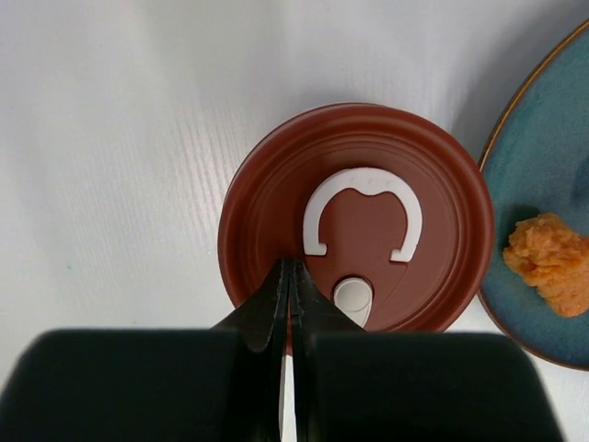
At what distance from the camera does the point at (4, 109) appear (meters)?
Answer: 0.19 m
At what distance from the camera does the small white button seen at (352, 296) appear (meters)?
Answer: 0.15 m
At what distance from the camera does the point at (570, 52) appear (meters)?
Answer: 0.16 m
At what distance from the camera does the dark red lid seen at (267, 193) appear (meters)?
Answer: 0.14 m
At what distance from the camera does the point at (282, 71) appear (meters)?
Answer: 0.18 m
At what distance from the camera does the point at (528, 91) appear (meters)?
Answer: 0.16 m
